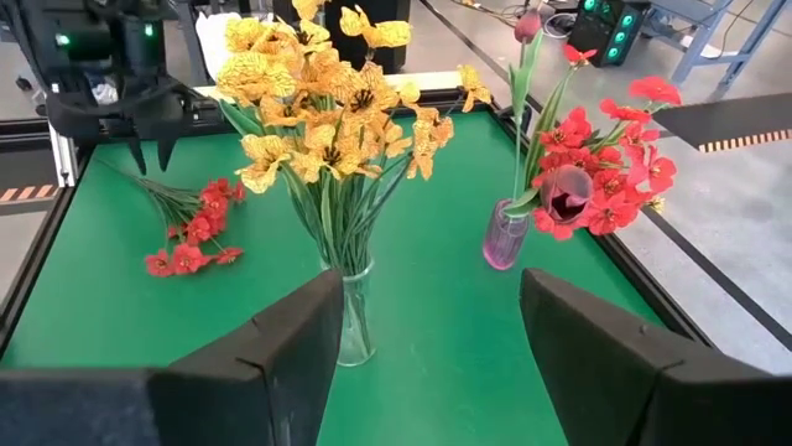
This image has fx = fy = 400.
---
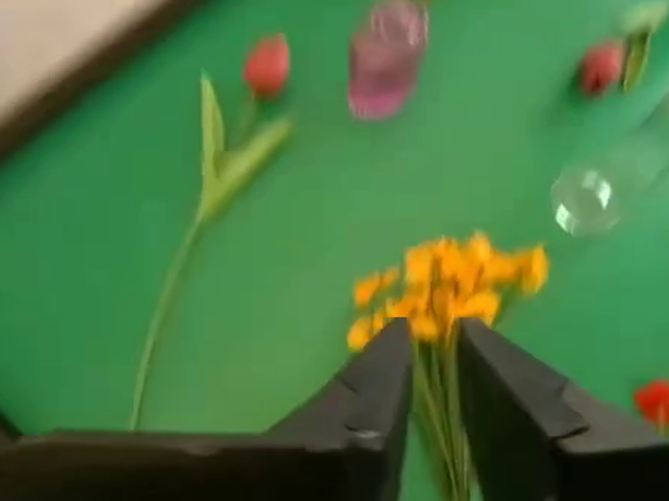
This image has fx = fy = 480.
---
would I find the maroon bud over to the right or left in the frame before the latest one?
right
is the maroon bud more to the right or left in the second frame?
right
